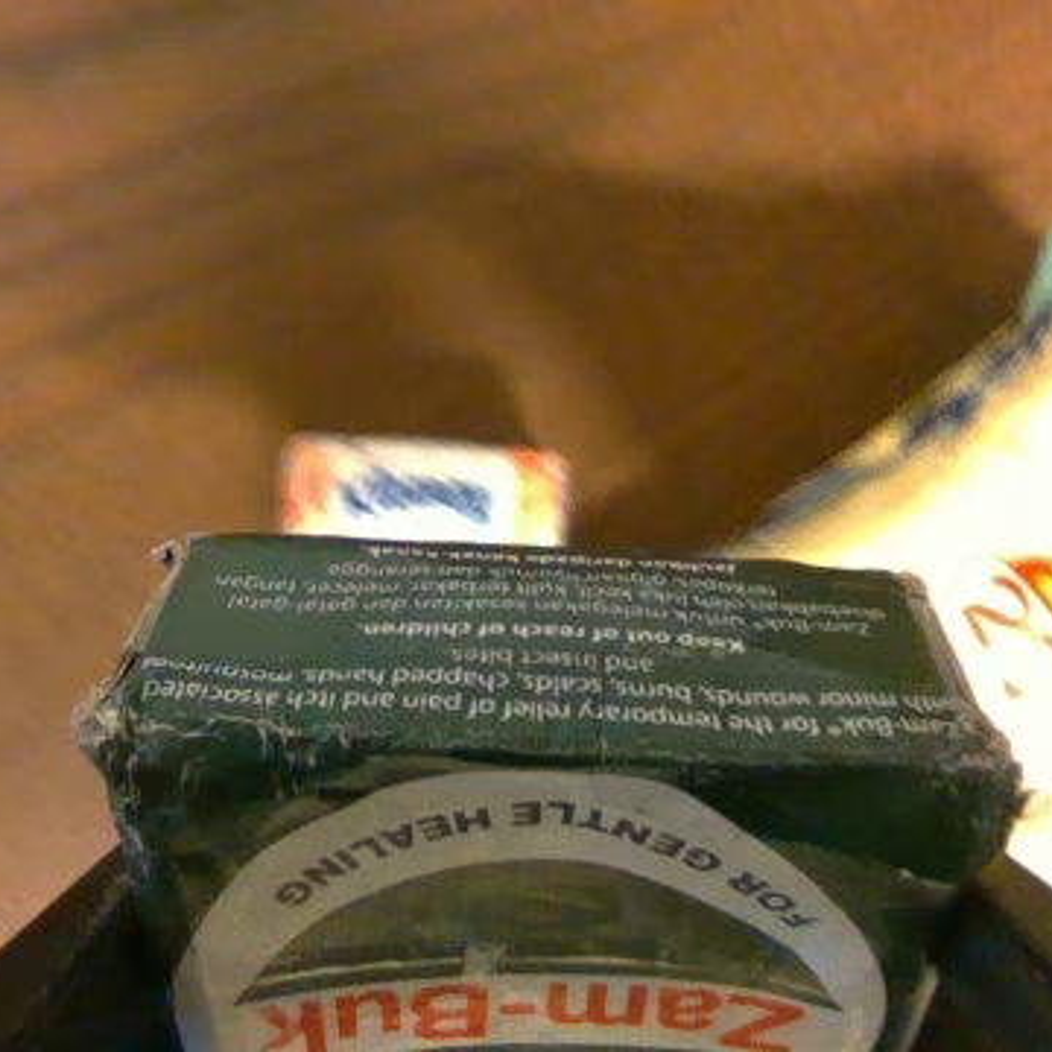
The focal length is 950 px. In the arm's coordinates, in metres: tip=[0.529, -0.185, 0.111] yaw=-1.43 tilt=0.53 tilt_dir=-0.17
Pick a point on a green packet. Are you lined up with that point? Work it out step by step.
Green packet: pixel (556, 799)
Where the gripper would land: (503, 869)
Error right in the picture ≈ -0.002 m
Error up in the picture ≈ 0.013 m
Picture right, in the arm's axes = (cos(yaw), sin(yaw)) = (cos(-1.43), sin(-1.43)) = (0.140, -0.990)
Picture up, in the arm's axes = (-sin(yaw), cos(yaw)) = (0.990, 0.140)
Move = error right · picture right + error up · picture up = -0.002 · (0.140, -0.990) + 0.013 · (0.990, 0.140) = (0.013, 0.004) m
Goal = tip + move = (0.529, -0.185) + (0.013, 0.004) = (0.542, -0.181) m
Distance to move = √(0.013² + 0.004²) = 0.014 m
Lined up (within 0.02 m)? 0.014 < 0.02, so yes
